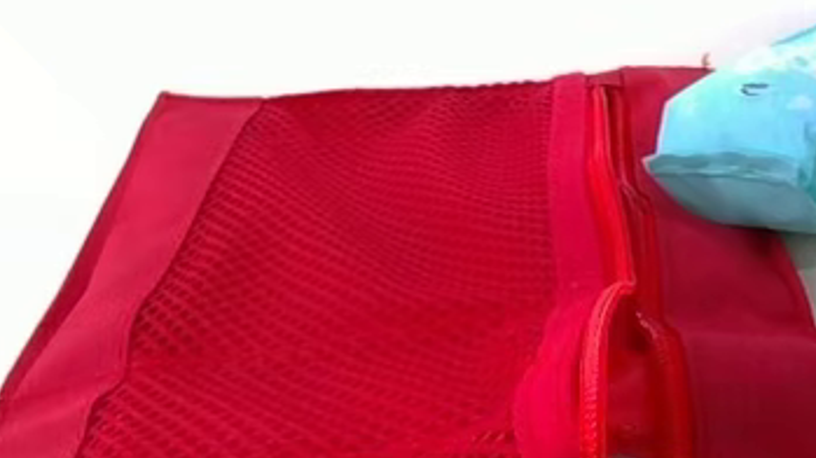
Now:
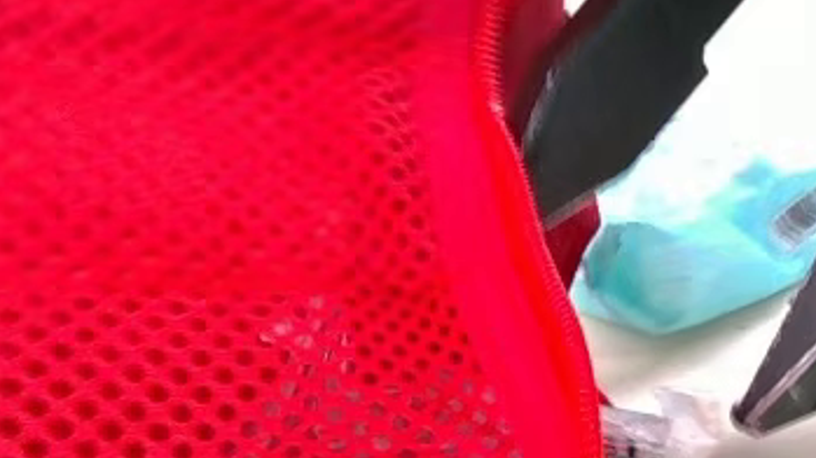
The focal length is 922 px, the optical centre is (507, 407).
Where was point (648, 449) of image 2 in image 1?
hidden
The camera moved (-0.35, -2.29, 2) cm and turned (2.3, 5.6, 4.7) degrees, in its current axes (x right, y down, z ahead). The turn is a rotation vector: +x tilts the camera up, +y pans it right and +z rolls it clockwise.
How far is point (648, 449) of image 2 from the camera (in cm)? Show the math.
In image 1: hidden, so can't triangulate
Depth ≈ 18.4 cm
